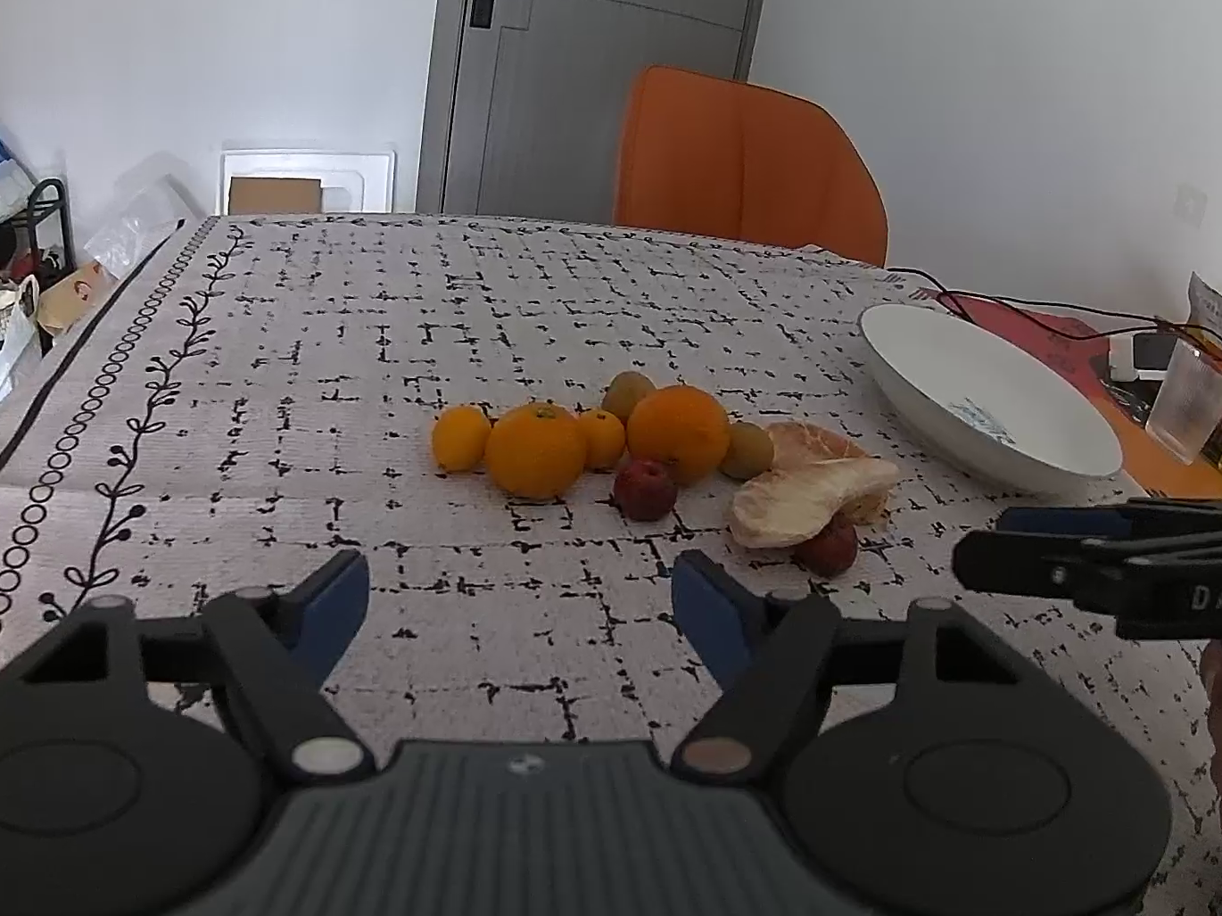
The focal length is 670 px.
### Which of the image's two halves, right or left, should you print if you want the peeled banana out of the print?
Left

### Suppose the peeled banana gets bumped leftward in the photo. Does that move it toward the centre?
Yes

